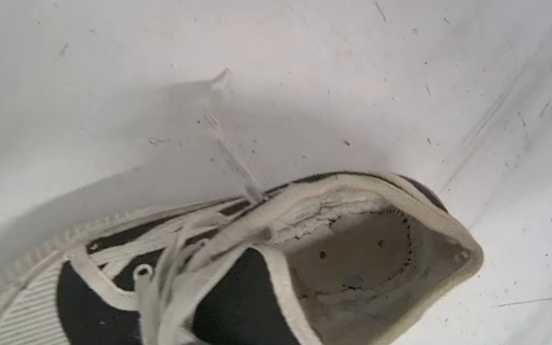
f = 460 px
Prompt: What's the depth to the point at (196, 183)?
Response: It's about 9.8 inches away.

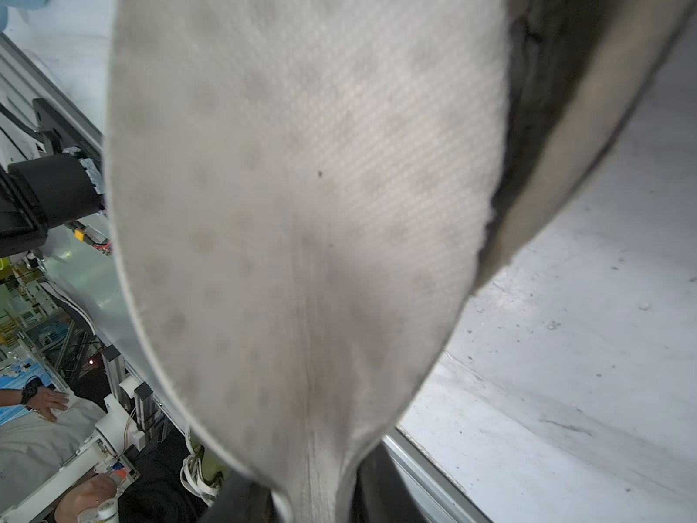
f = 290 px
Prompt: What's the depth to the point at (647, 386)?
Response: It's about 5.5 inches away.

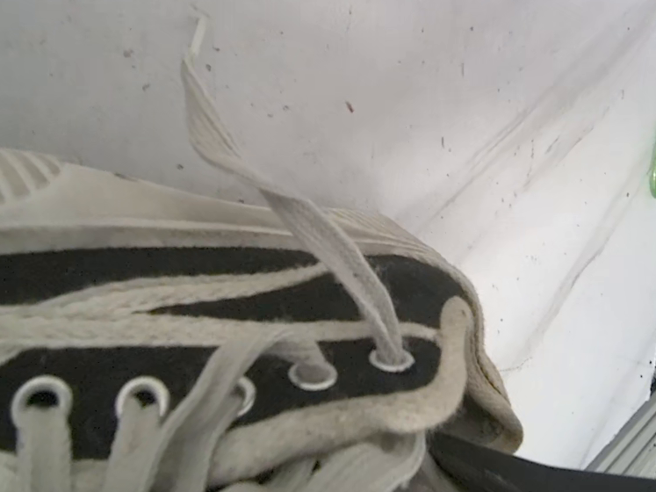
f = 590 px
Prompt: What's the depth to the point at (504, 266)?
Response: It's about 13.0 inches away.

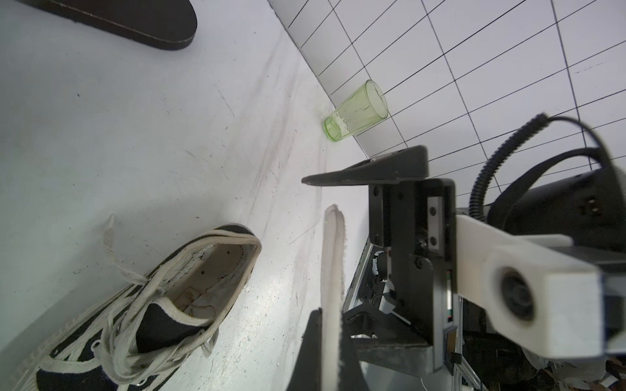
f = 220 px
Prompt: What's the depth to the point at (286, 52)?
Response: It's about 19.9 inches away.

